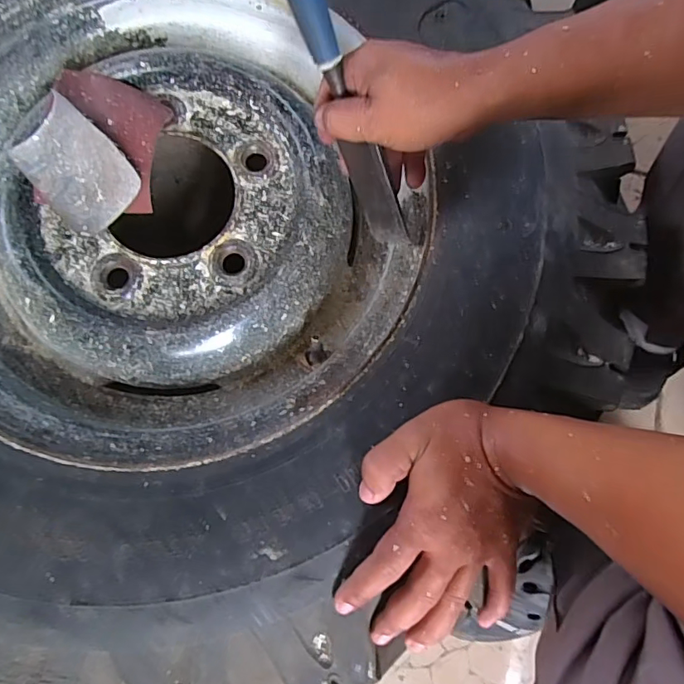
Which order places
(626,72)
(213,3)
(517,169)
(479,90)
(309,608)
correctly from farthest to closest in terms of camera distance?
(213,3) → (517,169) → (309,608) → (479,90) → (626,72)

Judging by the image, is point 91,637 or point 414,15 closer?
point 91,637

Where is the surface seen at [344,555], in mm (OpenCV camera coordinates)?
(1, 137, 327)

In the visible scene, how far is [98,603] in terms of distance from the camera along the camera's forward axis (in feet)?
1.019

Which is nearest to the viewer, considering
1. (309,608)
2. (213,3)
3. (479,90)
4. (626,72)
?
(626,72)

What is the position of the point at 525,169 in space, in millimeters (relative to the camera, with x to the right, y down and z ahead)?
(142, -134, 384)

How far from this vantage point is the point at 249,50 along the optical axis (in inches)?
18.74

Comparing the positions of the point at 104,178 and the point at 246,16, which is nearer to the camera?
the point at 104,178

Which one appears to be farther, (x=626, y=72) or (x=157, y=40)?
(x=157, y=40)

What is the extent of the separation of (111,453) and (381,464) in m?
0.199

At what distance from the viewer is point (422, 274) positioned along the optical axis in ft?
1.297

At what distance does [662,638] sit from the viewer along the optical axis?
193mm

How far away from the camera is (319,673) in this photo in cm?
32.8

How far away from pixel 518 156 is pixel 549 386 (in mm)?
179

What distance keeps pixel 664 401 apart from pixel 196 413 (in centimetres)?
52.7

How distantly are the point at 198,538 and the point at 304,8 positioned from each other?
34.9cm

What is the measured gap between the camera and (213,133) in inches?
17.08

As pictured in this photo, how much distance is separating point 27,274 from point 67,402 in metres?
0.107

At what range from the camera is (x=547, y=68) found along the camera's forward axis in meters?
0.272

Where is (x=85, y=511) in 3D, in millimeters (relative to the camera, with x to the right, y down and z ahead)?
(-171, 112, 332)

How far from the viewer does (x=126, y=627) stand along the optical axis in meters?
0.313

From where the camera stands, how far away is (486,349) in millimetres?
362

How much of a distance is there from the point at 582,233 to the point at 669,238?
106 mm
